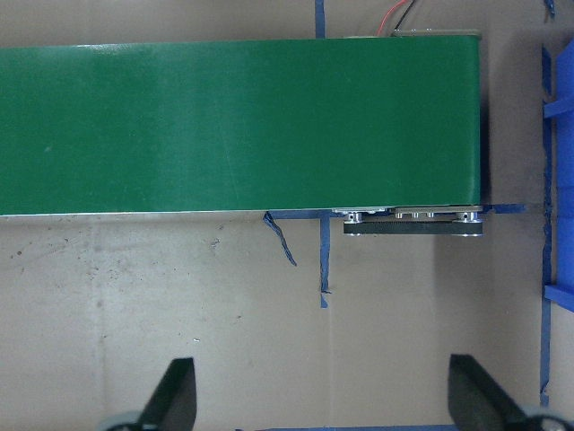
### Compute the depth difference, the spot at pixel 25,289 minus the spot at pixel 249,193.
3.0 in

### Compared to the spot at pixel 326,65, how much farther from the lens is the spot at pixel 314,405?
3.4 in

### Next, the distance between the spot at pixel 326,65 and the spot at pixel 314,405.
13.8 in

